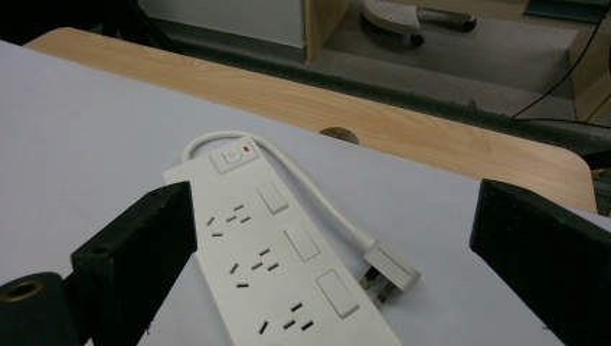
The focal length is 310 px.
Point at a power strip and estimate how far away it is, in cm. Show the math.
Location: (288, 294)
Edge pixels: (218, 305), (319, 231)
Size in the image = √((319 − 218)² + (305 − 231)²) = 125 px
True size ≈ 8.3 cm
Distance = focal length × true size / size in the image = 310 × 8.3 / 125 = 20.6 cm
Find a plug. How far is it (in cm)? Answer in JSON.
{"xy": [391, 267], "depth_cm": 20.1}
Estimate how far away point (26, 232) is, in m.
0.27
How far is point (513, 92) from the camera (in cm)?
137.0
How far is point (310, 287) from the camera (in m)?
0.20
